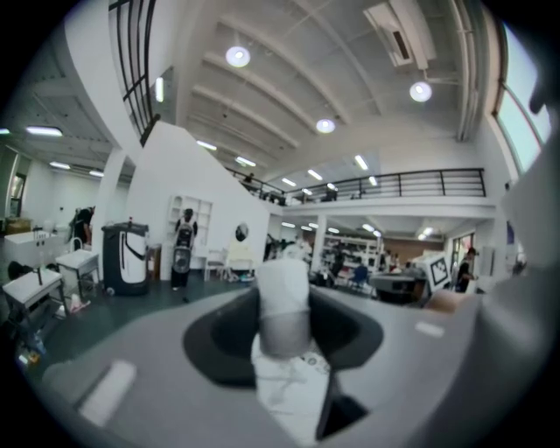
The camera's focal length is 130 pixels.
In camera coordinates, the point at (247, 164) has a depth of 778 cm.
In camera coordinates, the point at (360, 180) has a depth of 379 cm.
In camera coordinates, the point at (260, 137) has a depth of 581 cm.
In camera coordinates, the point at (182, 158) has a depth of 254 cm.
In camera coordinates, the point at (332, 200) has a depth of 518 cm.
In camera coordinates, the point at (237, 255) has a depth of 334 cm.
